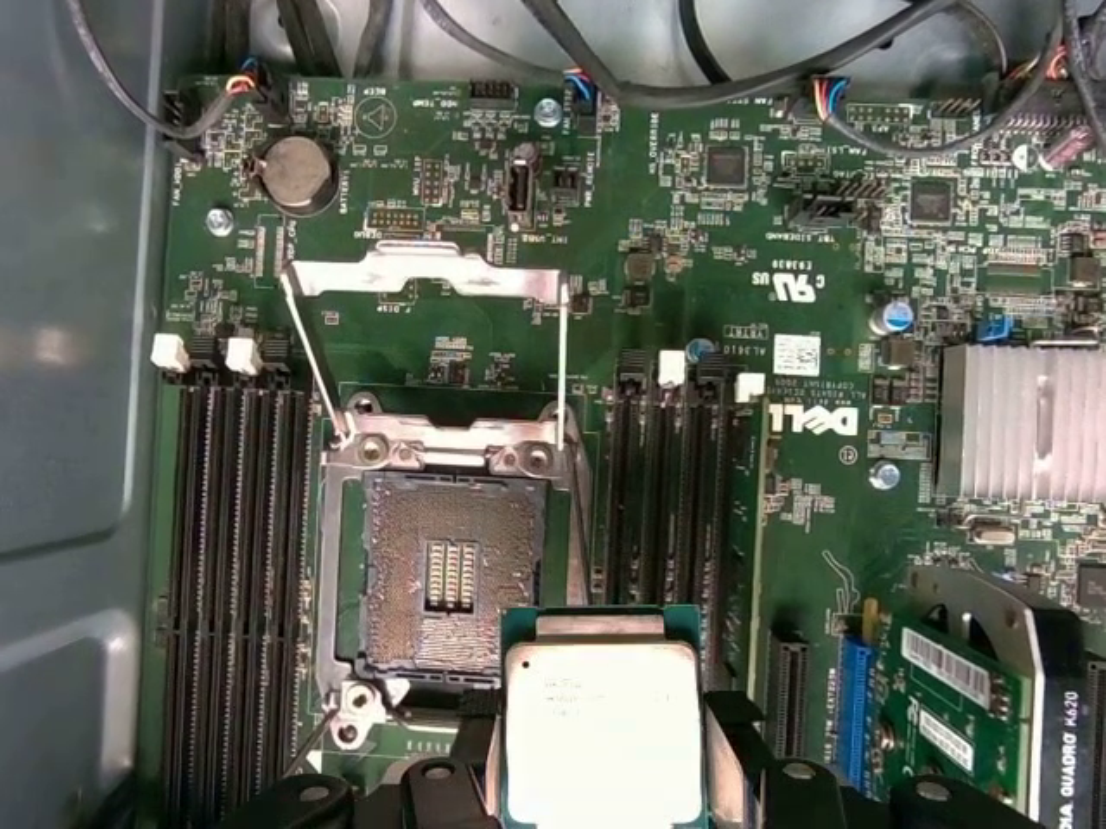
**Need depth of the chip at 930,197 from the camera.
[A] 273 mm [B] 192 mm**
[B] 192 mm

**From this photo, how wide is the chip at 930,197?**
12 mm.

